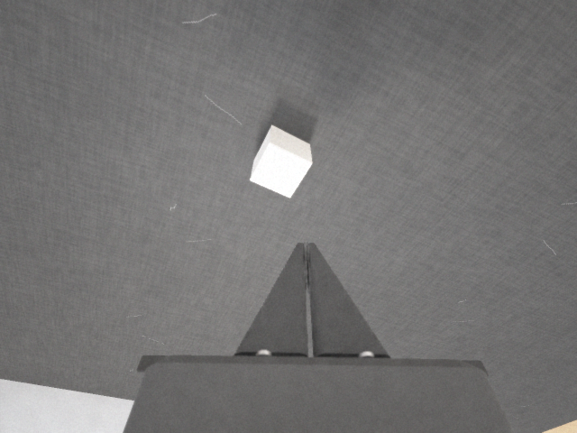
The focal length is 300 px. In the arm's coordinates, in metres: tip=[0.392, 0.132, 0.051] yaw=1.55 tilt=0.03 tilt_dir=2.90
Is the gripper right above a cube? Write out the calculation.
Cube: at (281, 161)
Where the gripper would land: (300, 172)
Error right in the picture ~ -0.014 m
Error up in the picture ~ 0.025 m
Picture right, in the arm's axes = (cos(yaw), sin(yaw)) = (cos(1.55), sin(1.55)) = (0.021, 1.000)
Picture up, in the arm's axes = (-sin(yaw), cos(yaw)) = (-1.000, 0.021)
Move = error right * picture right + error up * picture up = -0.014 * (0.021, 1.000) + 0.025 * (-1.000, 0.021) = (-0.025, -0.013) m
Target = tip + move = (0.392, 0.132) + (-0.025, -0.013) = (0.367, 0.119) m
Length of the move = sqrt((-0.025)**2 + (-0.013)**2) = 0.028 m
Lined up (within 0.02 m)? 0.028 >= 0.02, so no
